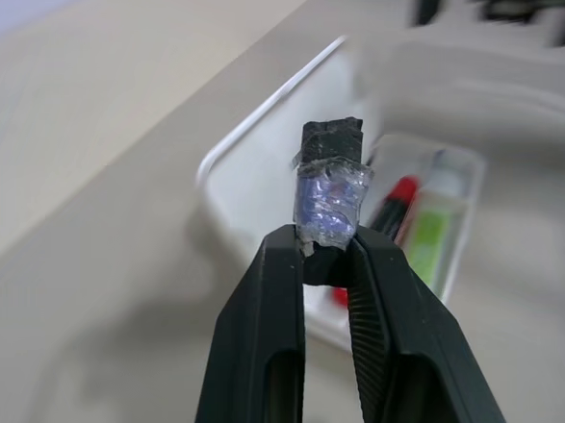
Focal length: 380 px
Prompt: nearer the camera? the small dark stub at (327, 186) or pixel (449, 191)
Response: The small dark stub at (327, 186).

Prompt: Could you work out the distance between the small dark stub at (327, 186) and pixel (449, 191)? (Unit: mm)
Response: Around 223 mm.

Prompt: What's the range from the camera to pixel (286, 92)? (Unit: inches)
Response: Around 8.8 in.

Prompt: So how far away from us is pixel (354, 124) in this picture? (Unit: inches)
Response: Around 4.4 in.

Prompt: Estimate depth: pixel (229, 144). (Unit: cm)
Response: Around 19.1 cm.

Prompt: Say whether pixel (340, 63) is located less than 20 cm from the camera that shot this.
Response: No.

